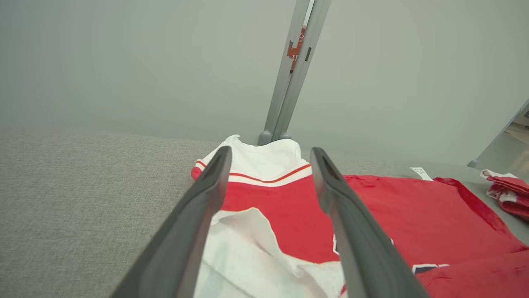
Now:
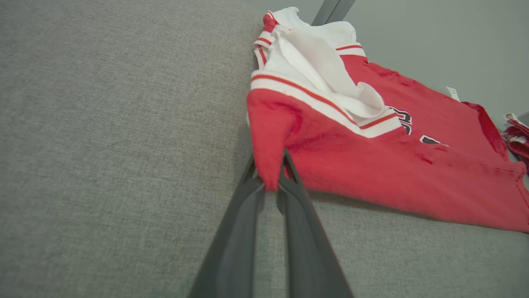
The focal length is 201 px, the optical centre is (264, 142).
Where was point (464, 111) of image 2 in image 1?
[441, 191]
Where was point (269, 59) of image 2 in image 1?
hidden
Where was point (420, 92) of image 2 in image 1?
[388, 190]
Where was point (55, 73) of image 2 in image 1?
out of view
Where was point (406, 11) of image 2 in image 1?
[345, 94]
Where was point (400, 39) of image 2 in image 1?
[350, 116]
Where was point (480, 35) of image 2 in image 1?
[418, 94]
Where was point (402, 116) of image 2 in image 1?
hidden
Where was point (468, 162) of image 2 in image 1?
[478, 280]
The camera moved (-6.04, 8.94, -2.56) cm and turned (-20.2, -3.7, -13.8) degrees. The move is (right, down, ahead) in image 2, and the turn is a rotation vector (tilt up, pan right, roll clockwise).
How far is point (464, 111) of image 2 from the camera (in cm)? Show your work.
In image 1: (441, 191)
Lens distortion: too large to triangulate
Estimated depth ~ 32.1 cm
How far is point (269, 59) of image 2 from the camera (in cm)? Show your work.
In image 1: hidden, so can't triangulate
Estimated depth ~ 16.0 cm
